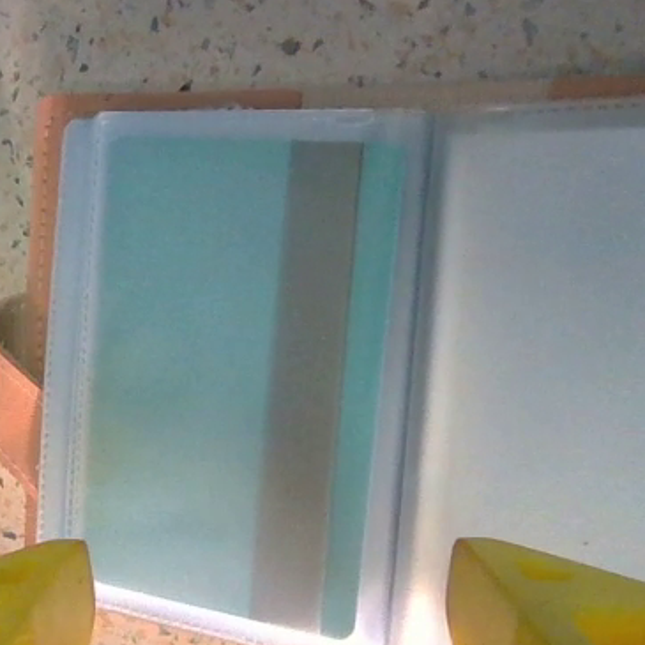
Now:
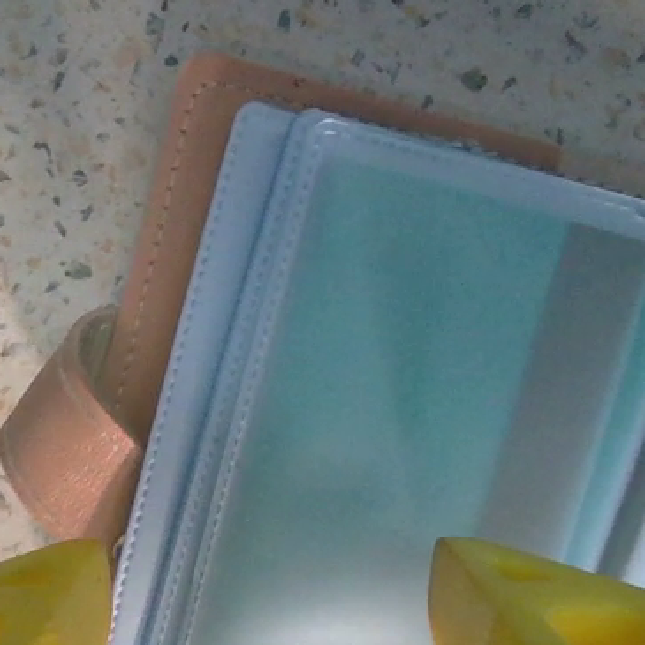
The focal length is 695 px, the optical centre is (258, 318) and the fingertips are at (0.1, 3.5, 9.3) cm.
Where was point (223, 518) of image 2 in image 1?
[87, 419]
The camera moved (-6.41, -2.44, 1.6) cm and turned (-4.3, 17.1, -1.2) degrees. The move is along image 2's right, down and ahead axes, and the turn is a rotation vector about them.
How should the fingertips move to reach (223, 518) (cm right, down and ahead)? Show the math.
In image 1: (87, 419)
Lens distortion: small
With the camera's turn undone = (87, 419) rotated by (4.3, -17.1, 1.2) degrees = (-158, 369)
Parallax in x = -158 − 223 = -381 px
Pixels from centre = -158 − 258 = -416 px
Depth = (focal length × move right − pixels from centre × move ahead) / parallax = (695 × (-6.41) − (-416) × 1.6) / (-381) = (-4454.95 − (-665.6)) / (-381) = -3789.35 / (-381) = 9.9 cm
Right of the camera = (x − centre x) × depth / focal length = (223 − 258) × 9.9 / 695 = -0.5 cm
Down from the camera = (y − centre y) × depth / focal length = (518 − 318) × 9.9 / 695 = 2.8 cm
Offset = (right, down, depth) − fingertips = (-0.5, 2.8, 9.9) − (0.1, 3.5, 9.3) = (-0.6, -0.7, 0.6) cm
Is that point where the fingertips would close? maybe
